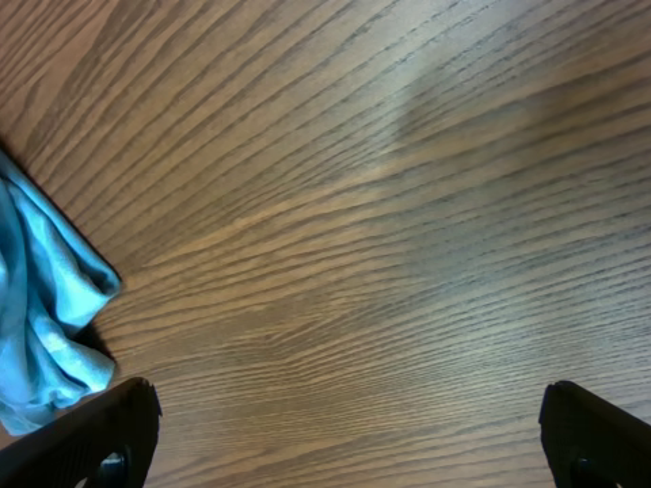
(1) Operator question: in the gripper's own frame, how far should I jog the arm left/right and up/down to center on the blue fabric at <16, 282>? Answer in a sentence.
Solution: Move the gripper 0.216 metres left and 0.070 metres down.
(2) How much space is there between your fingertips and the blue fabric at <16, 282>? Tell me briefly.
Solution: Around 0.285 metres to the blue fabric at <16, 282>.
